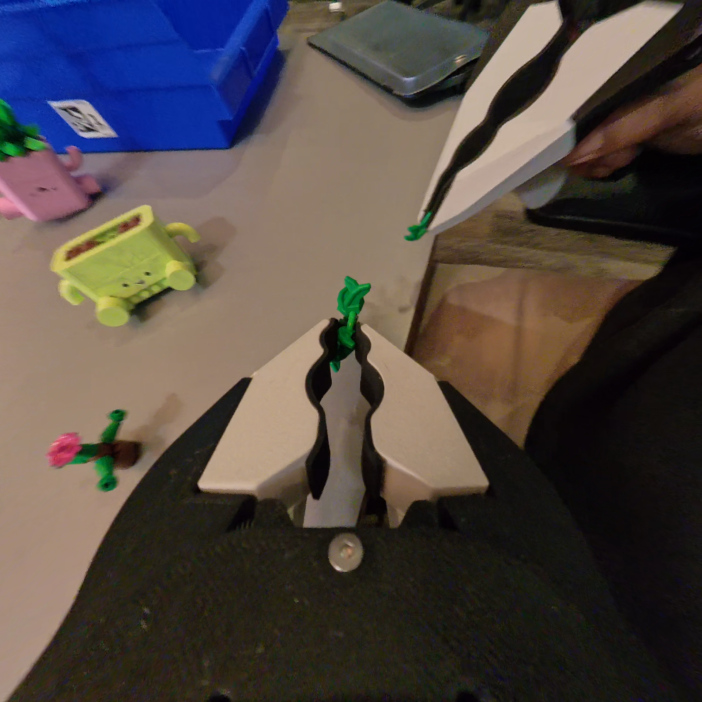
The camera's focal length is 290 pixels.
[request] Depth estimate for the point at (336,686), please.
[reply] 3.8 centimeters.
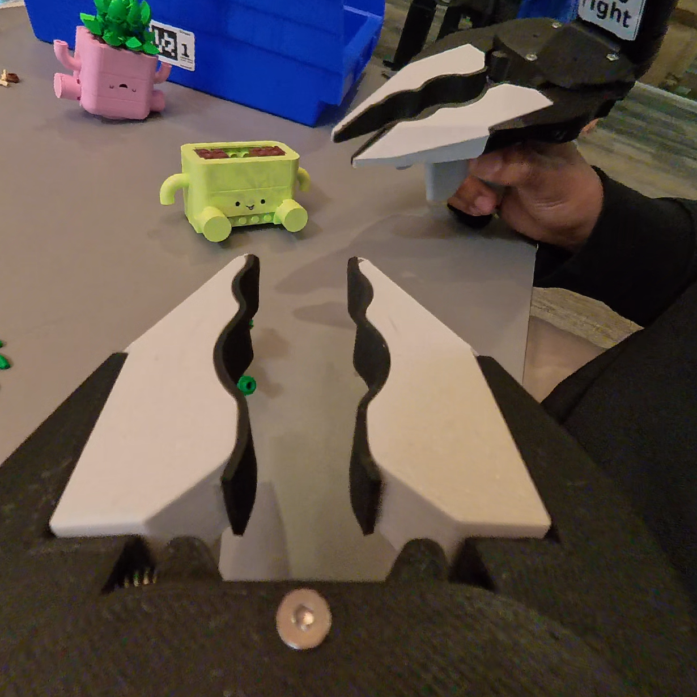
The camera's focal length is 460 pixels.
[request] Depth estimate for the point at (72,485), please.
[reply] 6.7 centimeters.
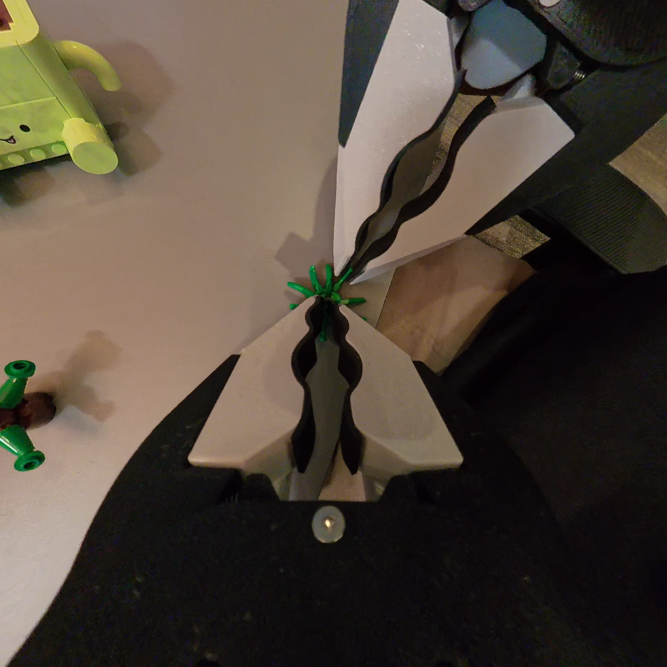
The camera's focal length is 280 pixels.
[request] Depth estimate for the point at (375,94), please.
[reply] 9.0 centimeters.
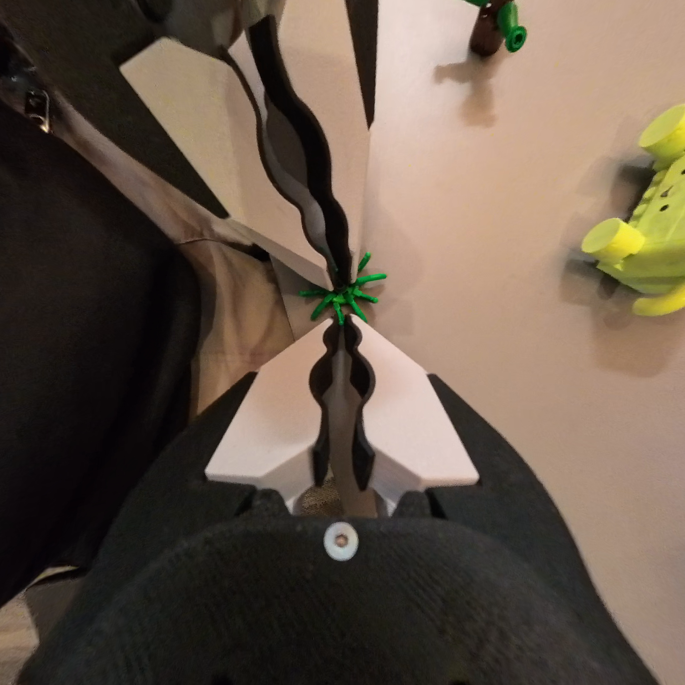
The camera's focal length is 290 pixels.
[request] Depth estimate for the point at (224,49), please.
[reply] 7.7 centimeters.
